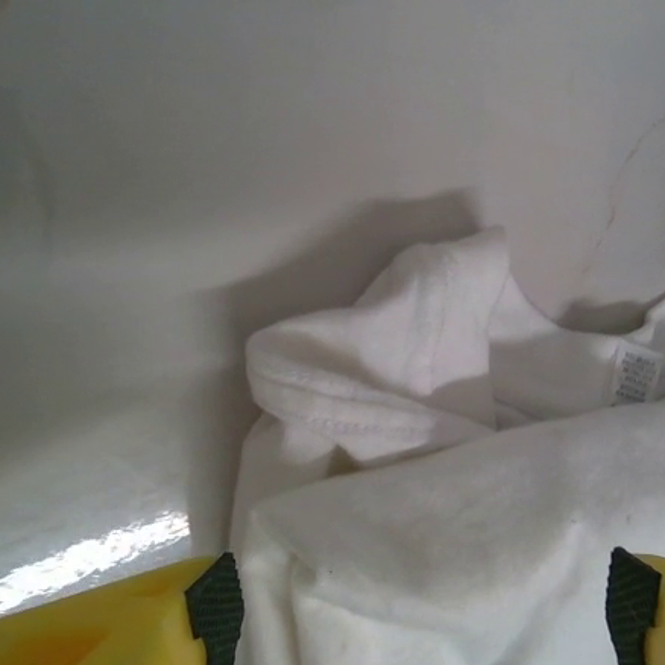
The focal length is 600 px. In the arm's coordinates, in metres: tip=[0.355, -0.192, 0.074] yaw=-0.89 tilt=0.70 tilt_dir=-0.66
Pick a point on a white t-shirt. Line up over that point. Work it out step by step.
White t-shirt: pixel (533, 501)
Going straight down, the gripper lands at: (330, 514)
Offset right in the image ~ 0.046 m
Offset up in the image ~ -0.010 m (measured parallel to the ground, though from here the point appears above the landing spot)
Image right, in the arm's axes = (cos(yaw), sin(yaw)) = (cos(-0.89), sin(-0.89)) = (0.629, -0.777)
Image up, in the arm's axes = (-sin(yaw), cos(yaw)) = (0.777, 0.629)
Move = offset right * image right + offset up * image up = 0.046 * (0.629, -0.777) + (-0.010) * (0.777, 0.629) = (0.021, -0.042) m
Goal = tip + move = (0.355, -0.192) + (0.021, -0.042) = (0.376, -0.234) m
Distance to move = sqrt(0.021**2 + (-0.042)**2) = 0.047 m
Lined up already (within 0.02 m)? 0.047 >= 0.02, so no
